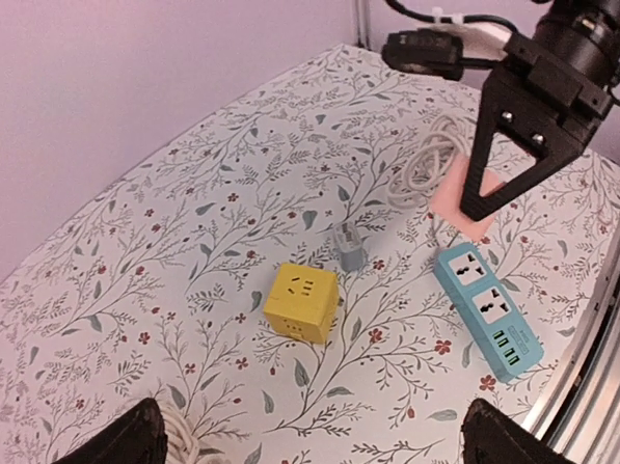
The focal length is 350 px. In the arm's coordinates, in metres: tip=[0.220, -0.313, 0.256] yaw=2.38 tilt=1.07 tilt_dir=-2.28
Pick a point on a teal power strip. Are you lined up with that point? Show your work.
Teal power strip: pixel (494, 321)
Going straight down, the gripper lands at: (339, 456)
Offset right in the picture ≈ 0.164 m
Offset up in the picture ≈ 0.116 m
Picture right, in the arm's axes = (cos(yaw), sin(yaw)) = (cos(2.38), sin(2.38)) = (-0.724, 0.690)
Picture up, in the arm's axes = (-sin(yaw), cos(yaw)) = (-0.690, -0.724)
Move = offset right · picture right + offset up · picture up = 0.164 · (-0.724, 0.690) + 0.116 · (-0.690, -0.724) = (-0.199, 0.029) m
New position = tip + move = (0.220, -0.313) + (-0.199, 0.029) = (0.021, -0.284) m
Distance to move = √((-0.199)² + 0.029²) = 0.201 m
Lined up (within 0.02 m)? 0.201 ≥ 0.02, so no
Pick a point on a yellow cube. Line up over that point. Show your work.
Yellow cube: pixel (300, 306)
Going straight down, the gripper lands at: (339, 456)
Offset right in the picture ≈ -0.031 m
Offset up in the picture ≈ 0.136 m
Picture right, in the arm's axes = (cos(yaw), sin(yaw)) = (cos(2.38), sin(2.38)) = (-0.724, 0.690)
Picture up, in the arm's axes = (-sin(yaw), cos(yaw)) = (-0.690, -0.724)
Move = offset right · picture right + offset up · picture up = -0.031 · (-0.724, 0.690) + 0.136 · (-0.690, -0.724) = (-0.071, -0.120) m
New position = tip + move = (0.220, -0.313) + (-0.071, -0.120) = (0.149, -0.433) m
Distance to move = √((-0.071)² + (-0.120)²) = 0.139 m
Lined up before moving (within 0.02 m)? 0.139 ≥ 0.02, so no
